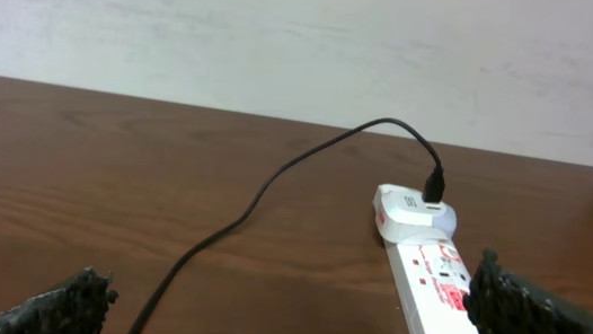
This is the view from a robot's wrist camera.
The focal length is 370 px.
pixel 465,121 depth	24.4 in
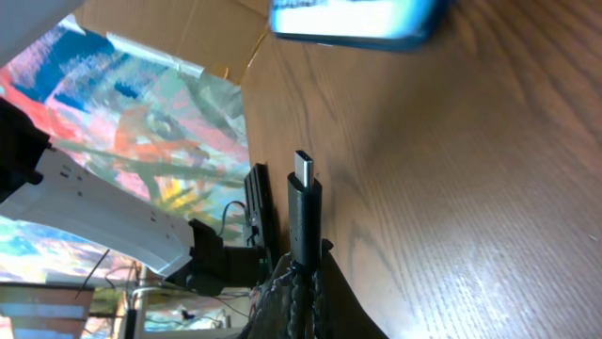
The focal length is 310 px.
pixel 546,163 depth	8.8 in
